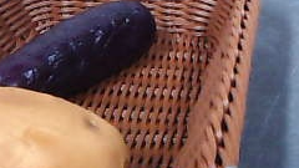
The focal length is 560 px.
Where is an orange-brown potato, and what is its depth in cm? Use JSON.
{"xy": [15, 153], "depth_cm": 21.7}
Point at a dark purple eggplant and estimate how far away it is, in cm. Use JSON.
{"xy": [72, 49], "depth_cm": 31.0}
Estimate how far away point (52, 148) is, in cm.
22.0
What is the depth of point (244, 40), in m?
0.28
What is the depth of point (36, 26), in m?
0.39
